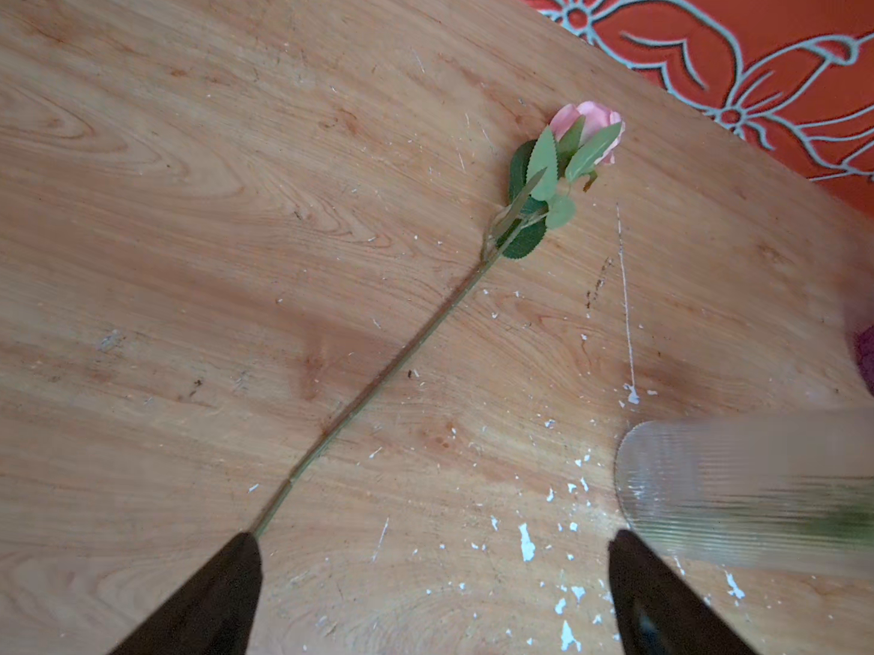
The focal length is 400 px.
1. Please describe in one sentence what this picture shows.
A long-stemmed pink rose lies on a worn wood-grain surface, with a clear ribbed container to the right, part of a decorated red object in the upper right corner, and two dark gripper fingers at the bottom edge.
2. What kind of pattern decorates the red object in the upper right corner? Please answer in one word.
Floral
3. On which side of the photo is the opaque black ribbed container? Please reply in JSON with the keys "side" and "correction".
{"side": "right", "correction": "The ribbed container is clear and see-through, not opaque black."}
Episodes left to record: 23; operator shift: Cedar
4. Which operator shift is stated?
The Cedar shift
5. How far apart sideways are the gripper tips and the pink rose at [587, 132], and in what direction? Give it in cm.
right: 13.4
